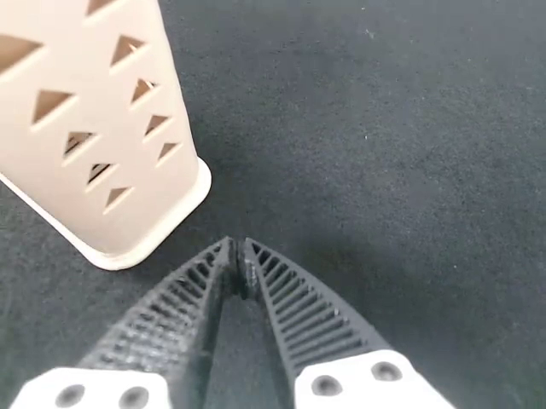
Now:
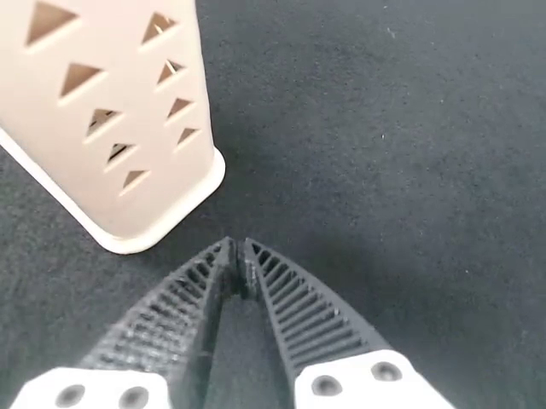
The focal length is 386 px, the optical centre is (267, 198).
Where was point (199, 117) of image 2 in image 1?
[178, 131]
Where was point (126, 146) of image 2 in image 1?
[107, 166]
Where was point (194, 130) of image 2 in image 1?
[174, 144]
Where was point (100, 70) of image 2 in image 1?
[70, 94]
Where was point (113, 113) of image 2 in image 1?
[89, 135]
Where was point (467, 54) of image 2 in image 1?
[446, 49]
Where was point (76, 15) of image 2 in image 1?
[41, 45]
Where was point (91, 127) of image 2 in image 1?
[69, 150]
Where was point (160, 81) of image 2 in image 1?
[134, 100]
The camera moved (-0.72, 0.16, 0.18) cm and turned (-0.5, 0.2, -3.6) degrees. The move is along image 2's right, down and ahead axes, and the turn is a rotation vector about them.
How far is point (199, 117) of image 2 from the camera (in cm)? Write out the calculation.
Match in image 1: (178, 131)
Lens distortion: small
Without the rotation = (178, 131) rotated by (0.5, -0.2, 3.6) degrees = (181, 122)
Disparity in x = 181 − 199 = -18 px
Pixels from centre = 181 − 267 = -86 px
Depth = (focal length × move right − pixels from centre × move ahead) / disparity = (386 × (-0.72) − (-86) × 0.18) / (-18) = (-277.92 − (-15.48)) / (-18) = -262.44 / (-18) = 14.6 cm
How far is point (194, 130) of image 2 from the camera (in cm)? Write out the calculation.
Match in image 1: (174, 144)
Lens distortion: small
Without the rotation = (174, 144) rotated by (0.5, -0.2, 3.6) degrees = (176, 135)
Disparity in x = 176 − 194 = -18 px
Pixels from centre = 176 − 267 = -91 px
Depth = (focal length × move right − pixels from centre × move ahead) / disparity = (386 × (-0.72) − (-91) × 0.18) / (-18) = (-277.92 − (-16.38)) / (-18) = -261.54 / (-18) = 14.5 cm
